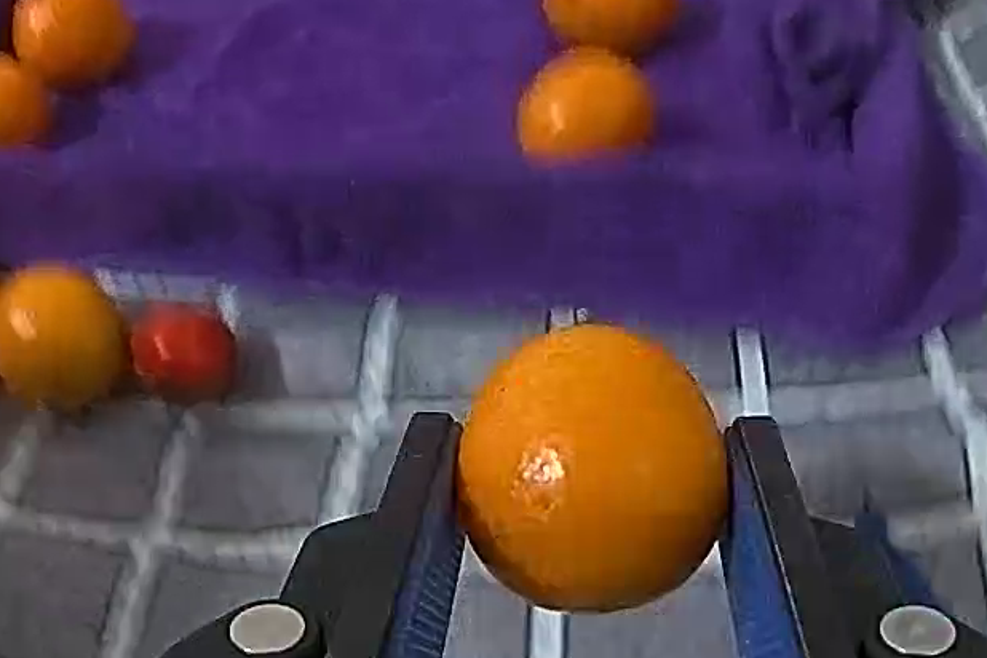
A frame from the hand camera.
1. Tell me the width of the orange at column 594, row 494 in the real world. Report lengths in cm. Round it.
Probably around 3 centimeters.
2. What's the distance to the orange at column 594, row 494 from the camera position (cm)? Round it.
Looks like 10 centimeters.
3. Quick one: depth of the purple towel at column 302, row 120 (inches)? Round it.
12 inches from the camera.
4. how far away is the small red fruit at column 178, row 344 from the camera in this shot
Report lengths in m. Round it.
I'd say 0.21 meters.
